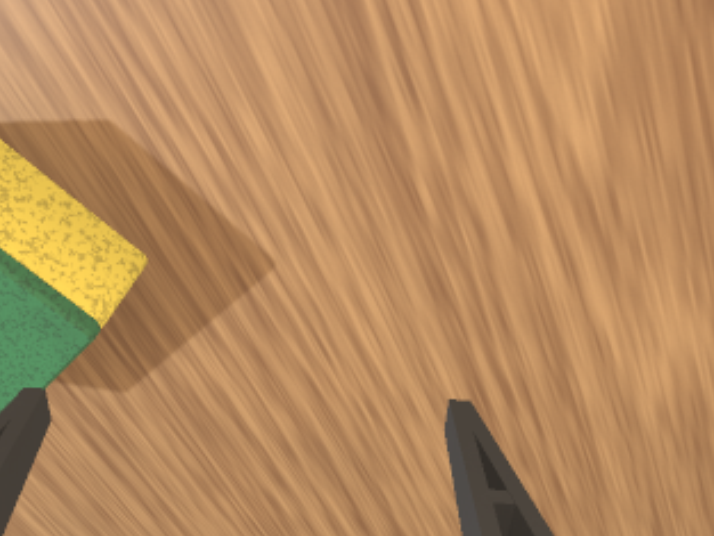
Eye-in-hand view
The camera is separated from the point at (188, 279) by 23.3 cm.
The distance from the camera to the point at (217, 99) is 19.4 cm.
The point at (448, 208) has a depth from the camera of 19.8 cm.
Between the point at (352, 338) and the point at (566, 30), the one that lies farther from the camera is the point at (352, 338).
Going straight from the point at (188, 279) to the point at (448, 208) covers 8.3 cm.
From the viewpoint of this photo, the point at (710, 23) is 16.0 cm away.
